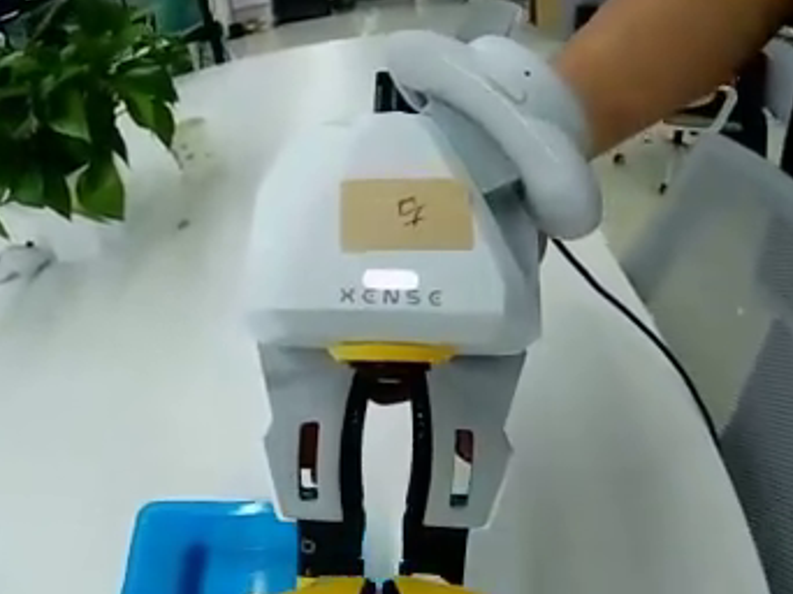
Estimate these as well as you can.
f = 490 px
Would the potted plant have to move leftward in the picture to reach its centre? No.
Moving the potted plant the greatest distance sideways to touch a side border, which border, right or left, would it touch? Right.
